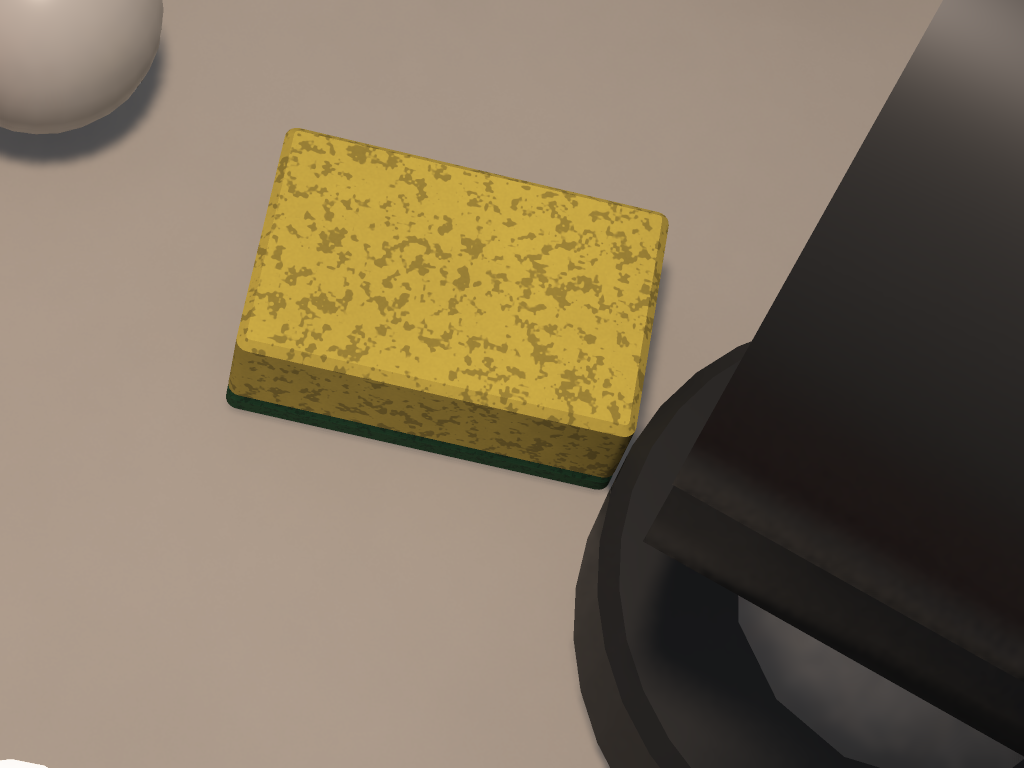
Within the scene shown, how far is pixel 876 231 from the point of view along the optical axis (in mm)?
304

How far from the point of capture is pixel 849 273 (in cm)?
30.6

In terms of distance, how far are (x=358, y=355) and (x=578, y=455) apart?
0.185ft

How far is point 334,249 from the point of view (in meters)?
0.615

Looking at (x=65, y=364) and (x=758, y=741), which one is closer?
(x=758, y=741)

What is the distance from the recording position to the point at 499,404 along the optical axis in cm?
60.7

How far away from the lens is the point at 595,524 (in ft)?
2.024

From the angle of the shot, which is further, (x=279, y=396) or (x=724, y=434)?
(x=279, y=396)

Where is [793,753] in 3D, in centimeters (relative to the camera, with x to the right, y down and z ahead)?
(5.9, 7.8, 57.9)

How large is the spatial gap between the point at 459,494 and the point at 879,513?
1.023 feet

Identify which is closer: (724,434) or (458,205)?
(724,434)

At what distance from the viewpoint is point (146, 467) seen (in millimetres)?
620

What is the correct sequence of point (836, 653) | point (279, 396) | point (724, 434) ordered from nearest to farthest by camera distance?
point (724, 434) → point (836, 653) → point (279, 396)

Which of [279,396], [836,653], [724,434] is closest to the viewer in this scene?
[724,434]

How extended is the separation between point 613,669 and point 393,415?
0.080 m

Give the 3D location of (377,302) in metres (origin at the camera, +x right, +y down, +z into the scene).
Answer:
(-0.030, -0.018, 0.612)

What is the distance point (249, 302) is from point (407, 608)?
7.7 cm

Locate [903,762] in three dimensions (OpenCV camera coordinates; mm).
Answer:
(82, 79, 575)

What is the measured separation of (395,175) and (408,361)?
0.047 m

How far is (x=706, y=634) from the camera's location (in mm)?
587

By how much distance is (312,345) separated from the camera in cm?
60.4

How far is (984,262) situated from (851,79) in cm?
40.5

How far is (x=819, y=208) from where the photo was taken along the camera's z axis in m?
0.681
